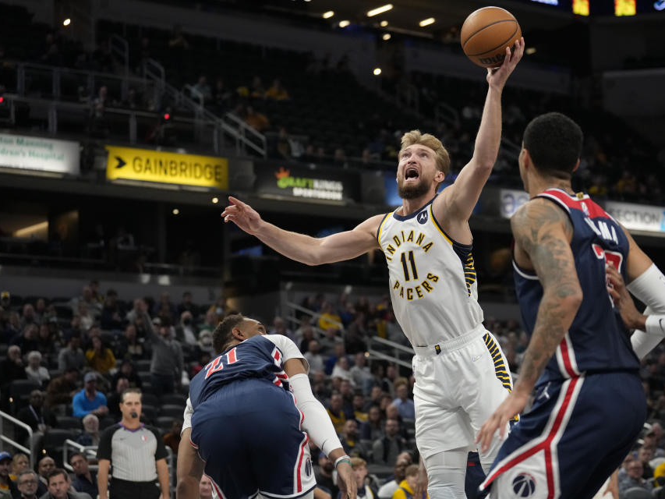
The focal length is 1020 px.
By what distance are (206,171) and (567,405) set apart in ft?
69.2

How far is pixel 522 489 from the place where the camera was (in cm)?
417

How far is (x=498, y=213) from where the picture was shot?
93.3ft

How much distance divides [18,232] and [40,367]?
13.1 metres

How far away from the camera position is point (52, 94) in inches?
904

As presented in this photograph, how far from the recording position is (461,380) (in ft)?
19.3

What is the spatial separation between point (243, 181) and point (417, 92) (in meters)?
11.4

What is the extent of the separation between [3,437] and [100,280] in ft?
39.4

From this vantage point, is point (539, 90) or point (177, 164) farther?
point (539, 90)

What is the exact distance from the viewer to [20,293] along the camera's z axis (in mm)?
23743

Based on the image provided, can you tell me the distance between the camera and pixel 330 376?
18.7 metres

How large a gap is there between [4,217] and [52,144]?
582cm

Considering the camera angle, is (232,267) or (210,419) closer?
(210,419)

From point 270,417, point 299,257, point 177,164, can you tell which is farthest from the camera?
point 177,164

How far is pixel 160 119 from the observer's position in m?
24.3

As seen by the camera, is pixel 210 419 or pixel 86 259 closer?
pixel 210 419

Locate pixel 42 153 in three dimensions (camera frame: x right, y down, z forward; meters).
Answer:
(-6.42, -2.11, 22.72)

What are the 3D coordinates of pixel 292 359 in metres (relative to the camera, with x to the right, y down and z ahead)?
(-0.23, 0.64, 5.98)

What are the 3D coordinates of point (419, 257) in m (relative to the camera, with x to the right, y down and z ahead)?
(0.52, 0.05, 6.03)

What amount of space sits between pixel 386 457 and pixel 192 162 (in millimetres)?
11500

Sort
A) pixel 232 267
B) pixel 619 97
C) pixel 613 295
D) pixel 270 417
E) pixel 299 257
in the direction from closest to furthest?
pixel 613 295 → pixel 270 417 → pixel 299 257 → pixel 232 267 → pixel 619 97

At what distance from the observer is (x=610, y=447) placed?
413 centimetres

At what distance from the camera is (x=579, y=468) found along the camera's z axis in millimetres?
4129
